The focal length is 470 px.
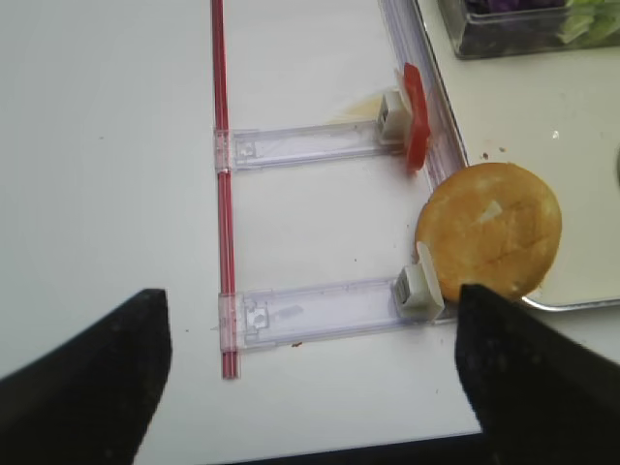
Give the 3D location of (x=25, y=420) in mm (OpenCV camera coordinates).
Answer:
(-38, 28, 63)

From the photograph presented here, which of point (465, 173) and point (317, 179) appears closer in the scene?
point (465, 173)

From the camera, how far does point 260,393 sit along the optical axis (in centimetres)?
30.2

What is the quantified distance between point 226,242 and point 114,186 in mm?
104

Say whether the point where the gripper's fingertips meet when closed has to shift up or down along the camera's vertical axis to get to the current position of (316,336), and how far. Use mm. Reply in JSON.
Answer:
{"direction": "down", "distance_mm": 57}

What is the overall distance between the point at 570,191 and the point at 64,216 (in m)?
0.384

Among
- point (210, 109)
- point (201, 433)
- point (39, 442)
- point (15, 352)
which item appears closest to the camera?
point (39, 442)

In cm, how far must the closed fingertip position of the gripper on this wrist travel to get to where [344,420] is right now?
20.2

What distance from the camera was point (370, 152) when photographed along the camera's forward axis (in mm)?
385

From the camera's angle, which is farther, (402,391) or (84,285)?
(84,285)

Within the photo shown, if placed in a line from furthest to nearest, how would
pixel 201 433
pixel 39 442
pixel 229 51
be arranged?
pixel 229 51 > pixel 201 433 > pixel 39 442

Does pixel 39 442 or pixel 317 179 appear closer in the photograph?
pixel 39 442

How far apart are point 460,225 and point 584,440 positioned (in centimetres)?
24.9

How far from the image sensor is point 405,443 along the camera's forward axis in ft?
0.948

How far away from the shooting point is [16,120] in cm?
40.6

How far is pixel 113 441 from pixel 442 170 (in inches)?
12.75

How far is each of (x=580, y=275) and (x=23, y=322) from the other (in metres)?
0.385

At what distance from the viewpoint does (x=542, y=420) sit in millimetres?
82

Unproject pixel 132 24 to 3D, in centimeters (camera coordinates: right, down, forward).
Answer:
(-17.0, -17.6, 45.5)

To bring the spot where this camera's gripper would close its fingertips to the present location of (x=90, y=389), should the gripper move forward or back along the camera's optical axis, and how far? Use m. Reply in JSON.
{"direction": "back", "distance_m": 0.039}

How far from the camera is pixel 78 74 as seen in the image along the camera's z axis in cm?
42.9

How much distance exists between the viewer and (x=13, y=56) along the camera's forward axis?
0.440 meters

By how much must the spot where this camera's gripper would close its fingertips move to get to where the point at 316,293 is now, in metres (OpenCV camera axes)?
(0.003, 0.030, 0.211)

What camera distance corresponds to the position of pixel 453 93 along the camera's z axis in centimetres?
41.0

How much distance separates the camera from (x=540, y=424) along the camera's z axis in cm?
8.2

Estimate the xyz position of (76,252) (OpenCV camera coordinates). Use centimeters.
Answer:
(-17.2, 3.1, 35.0)

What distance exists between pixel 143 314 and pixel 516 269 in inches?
9.19
